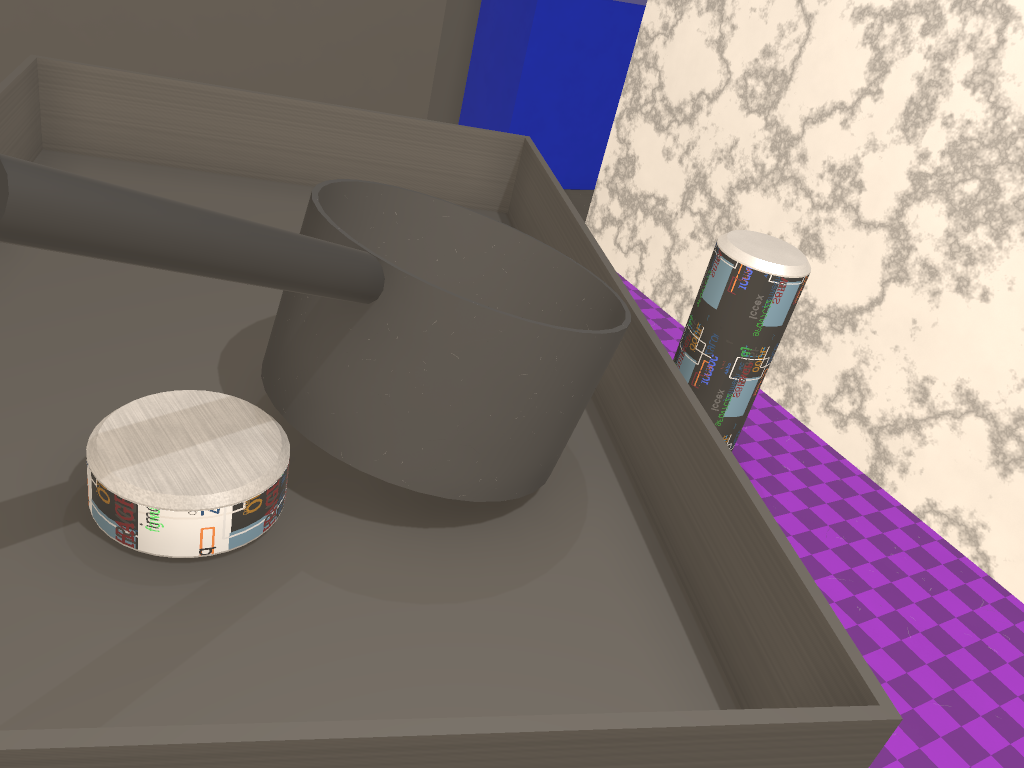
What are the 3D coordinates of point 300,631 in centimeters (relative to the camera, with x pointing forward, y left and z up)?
(35.4, 8.6, -10.1)

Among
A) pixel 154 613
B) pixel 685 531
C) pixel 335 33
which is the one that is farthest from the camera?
pixel 335 33

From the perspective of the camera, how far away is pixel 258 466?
14.95 inches

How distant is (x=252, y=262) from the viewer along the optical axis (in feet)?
0.959

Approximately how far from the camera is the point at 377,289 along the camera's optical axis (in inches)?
14.27

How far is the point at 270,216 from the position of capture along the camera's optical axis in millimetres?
686

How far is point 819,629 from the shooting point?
32.4 cm

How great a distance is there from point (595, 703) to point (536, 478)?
0.383ft

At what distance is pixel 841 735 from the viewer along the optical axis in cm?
28.6

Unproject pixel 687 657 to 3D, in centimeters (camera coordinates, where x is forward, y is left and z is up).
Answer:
(38.8, -7.8, -12.2)

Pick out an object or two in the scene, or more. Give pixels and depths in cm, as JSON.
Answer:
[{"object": "pot", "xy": [398, 336], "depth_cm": 37.0}]

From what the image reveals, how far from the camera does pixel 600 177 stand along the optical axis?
41.93 inches

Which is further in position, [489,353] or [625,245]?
[625,245]

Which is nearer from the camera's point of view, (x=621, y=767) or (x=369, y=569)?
(x=621, y=767)

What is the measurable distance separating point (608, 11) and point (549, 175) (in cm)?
209.7

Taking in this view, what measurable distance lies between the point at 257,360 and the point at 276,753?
0.311 m

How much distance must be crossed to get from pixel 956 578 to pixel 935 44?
17.24 inches

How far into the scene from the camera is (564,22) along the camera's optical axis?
250.6 cm
